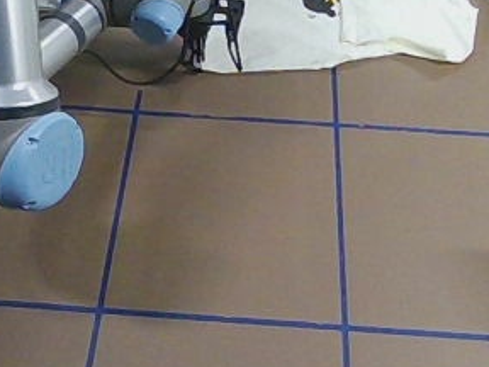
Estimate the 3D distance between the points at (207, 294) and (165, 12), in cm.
46.2
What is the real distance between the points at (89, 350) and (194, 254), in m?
0.229
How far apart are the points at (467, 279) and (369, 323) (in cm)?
19.1
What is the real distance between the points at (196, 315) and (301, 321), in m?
0.170
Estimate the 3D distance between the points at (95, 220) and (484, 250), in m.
0.681
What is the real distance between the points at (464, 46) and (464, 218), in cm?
42.0
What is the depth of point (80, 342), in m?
0.992
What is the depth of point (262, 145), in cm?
121.1
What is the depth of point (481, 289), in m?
1.041
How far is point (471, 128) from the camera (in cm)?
123.1
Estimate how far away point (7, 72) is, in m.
0.678
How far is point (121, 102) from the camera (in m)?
1.265
